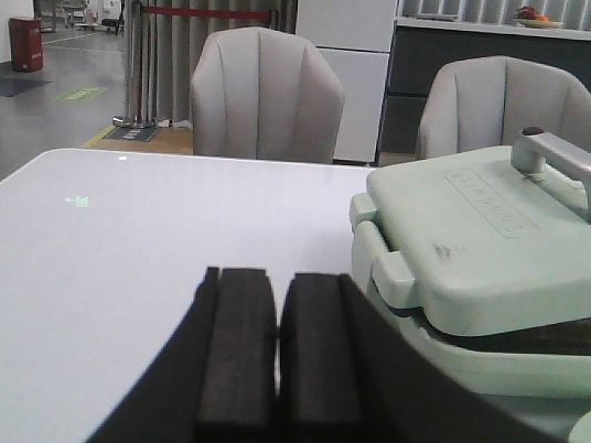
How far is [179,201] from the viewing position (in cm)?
71.5

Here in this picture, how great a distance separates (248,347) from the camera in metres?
0.089

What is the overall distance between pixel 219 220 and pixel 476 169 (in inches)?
12.18

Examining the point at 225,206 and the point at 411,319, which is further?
the point at 225,206

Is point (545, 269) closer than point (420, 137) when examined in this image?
Yes

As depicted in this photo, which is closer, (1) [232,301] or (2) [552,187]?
(1) [232,301]

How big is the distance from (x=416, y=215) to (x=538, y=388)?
151 mm

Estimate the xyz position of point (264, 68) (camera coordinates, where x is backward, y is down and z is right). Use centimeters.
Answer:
(-171.9, -49.4, -10.2)

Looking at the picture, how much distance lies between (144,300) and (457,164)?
0.324m

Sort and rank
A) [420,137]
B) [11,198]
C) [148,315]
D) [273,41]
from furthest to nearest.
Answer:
[273,41] → [420,137] → [11,198] → [148,315]

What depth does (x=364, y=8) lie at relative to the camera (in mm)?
3091

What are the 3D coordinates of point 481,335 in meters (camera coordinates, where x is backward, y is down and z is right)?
(-0.358, 0.073, 0.119)

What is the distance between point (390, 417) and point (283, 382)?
0.084 ft

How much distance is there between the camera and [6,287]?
1.615 feet

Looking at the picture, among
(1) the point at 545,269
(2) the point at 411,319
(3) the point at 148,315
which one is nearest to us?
(1) the point at 545,269

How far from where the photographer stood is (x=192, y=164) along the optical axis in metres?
0.860

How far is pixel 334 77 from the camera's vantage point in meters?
1.695

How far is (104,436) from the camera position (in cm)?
6.5

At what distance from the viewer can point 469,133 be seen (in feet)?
4.515

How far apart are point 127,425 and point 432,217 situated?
0.400 metres

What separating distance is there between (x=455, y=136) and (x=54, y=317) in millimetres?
1129

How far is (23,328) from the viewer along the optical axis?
43.9 cm

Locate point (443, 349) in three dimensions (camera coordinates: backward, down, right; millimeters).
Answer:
(-364, 83, 97)
